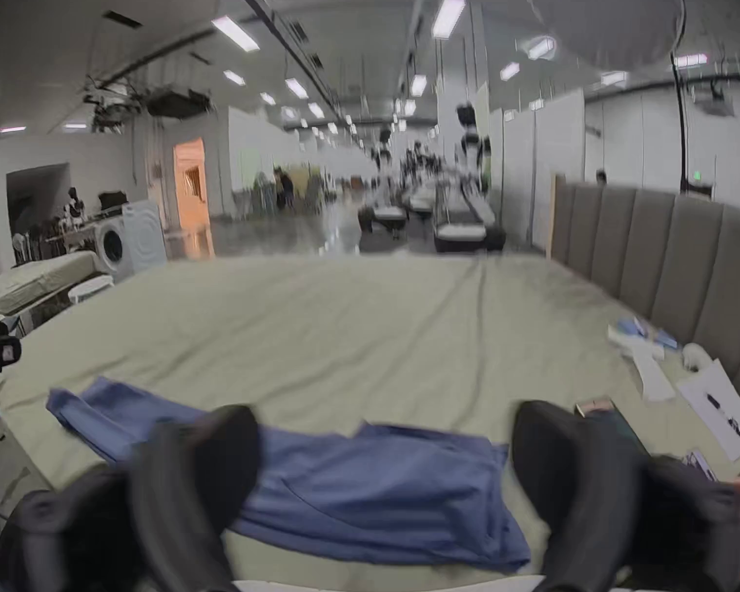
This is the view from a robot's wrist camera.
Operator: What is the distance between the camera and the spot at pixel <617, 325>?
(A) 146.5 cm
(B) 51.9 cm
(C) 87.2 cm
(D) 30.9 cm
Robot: (B) 51.9 cm
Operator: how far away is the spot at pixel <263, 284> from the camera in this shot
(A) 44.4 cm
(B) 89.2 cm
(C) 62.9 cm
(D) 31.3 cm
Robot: (B) 89.2 cm
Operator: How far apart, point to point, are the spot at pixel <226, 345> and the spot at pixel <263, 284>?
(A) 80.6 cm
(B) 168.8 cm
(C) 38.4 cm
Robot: (C) 38.4 cm
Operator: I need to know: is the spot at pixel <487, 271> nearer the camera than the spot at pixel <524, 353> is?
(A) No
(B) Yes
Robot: (A) No
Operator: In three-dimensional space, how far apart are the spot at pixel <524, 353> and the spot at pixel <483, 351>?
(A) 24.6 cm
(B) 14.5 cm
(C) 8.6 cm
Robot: (C) 8.6 cm
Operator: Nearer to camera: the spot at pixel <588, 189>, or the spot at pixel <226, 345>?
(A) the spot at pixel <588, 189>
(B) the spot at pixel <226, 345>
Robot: (B) the spot at pixel <226, 345>
